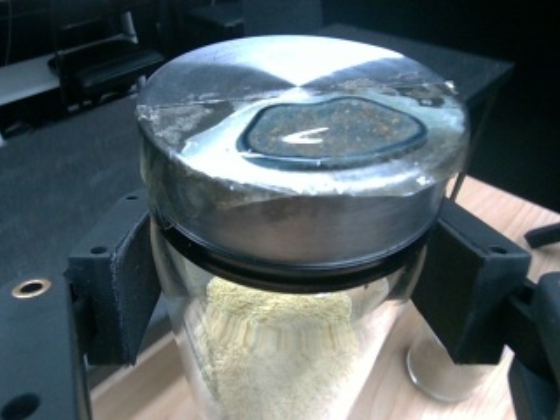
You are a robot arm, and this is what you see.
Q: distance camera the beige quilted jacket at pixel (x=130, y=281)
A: This photo doesn't show any beige quilted jacket.
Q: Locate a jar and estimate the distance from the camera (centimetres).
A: (x=300, y=175), 5.8cm
